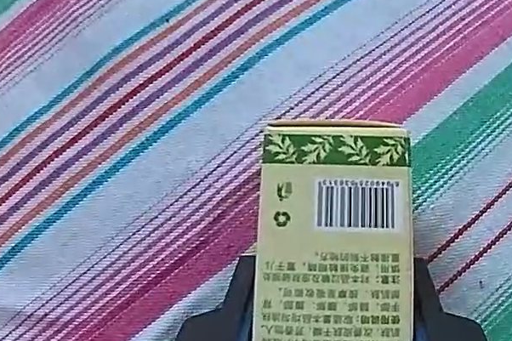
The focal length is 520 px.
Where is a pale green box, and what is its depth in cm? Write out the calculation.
Pixel: (332, 309)
Edges: (253, 302), (413, 302)
Size in pixels = 413 - 253 = 160 px
Real size ~ 3.0 cm
Depth = focal length * real size / size in pixels = 520 * 3.0 / 160 = 9.8 cm
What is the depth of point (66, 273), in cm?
12.5
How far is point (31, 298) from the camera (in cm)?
12.2
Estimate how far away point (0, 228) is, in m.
0.128
